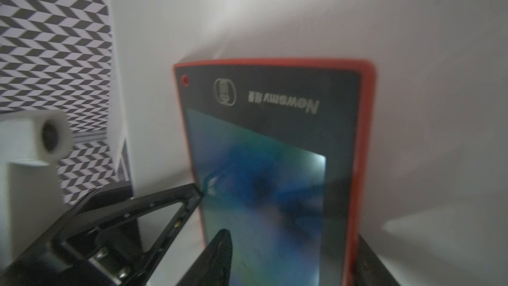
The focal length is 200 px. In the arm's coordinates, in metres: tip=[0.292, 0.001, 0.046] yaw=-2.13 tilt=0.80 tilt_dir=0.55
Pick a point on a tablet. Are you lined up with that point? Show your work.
Tablet: pixel (276, 117)
Where the gripper would land if it went straight down: (265, 236)
Gap right in the image ≈ 0.007 m
Gap up in the image ≈ 0.054 m
Image right, in the arm's axes = (cos(yaw), sin(yaw)) = (cos(-2.13), sin(-2.13)) = (-0.531, -0.848)
Image up, in the arm's axes = (-sin(yaw), cos(yaw)) = (0.848, -0.531)
Move = gap right · image right + gap up · image up = 0.007 · (-0.531, -0.848) + 0.054 · (0.848, -0.531) = (0.042, -0.035) m
New position = tip + move = (0.292, 0.001) + (0.042, -0.035) = (0.334, -0.034) m
Distance to move = √(0.042² + (-0.035)²) = 0.055 m
Lined up (within 0.02 m)? 0.055 ≥ 0.02, so no
